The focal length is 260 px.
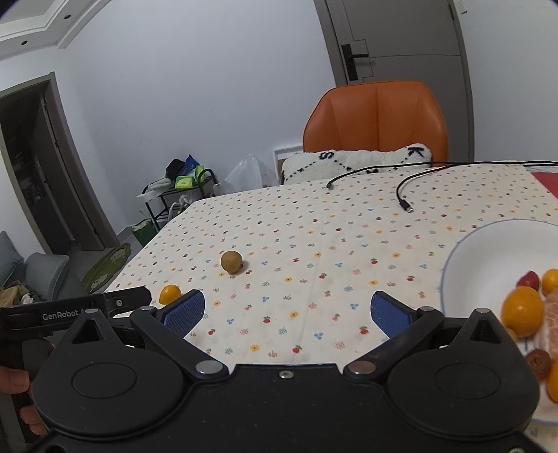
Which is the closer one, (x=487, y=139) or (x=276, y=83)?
(x=487, y=139)

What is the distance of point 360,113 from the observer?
0.769 m

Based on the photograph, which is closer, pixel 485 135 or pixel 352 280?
pixel 352 280

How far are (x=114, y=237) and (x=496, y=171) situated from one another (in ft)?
9.719

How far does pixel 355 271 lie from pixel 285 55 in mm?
1571

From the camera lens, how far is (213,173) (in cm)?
190.8

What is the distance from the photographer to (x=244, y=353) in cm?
20.3

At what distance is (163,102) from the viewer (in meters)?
1.664

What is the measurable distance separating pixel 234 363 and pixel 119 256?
8.226 feet

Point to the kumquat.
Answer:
(170, 293)

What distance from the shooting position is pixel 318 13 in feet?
3.766

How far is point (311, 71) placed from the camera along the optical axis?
4.540 feet

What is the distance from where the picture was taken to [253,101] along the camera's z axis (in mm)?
1561

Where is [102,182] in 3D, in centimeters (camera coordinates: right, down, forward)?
(-191.3, -49.2, 217.3)

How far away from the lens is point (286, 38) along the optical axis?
50.60 inches

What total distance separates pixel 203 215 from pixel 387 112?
0.634 metres

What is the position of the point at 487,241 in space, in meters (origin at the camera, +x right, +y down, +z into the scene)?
(0.187, 0.010, 0.190)

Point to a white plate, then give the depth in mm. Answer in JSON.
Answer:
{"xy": [488, 251], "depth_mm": 187}

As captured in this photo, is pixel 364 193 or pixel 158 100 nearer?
pixel 364 193

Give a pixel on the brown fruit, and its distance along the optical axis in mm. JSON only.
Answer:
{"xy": [231, 261], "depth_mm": 299}
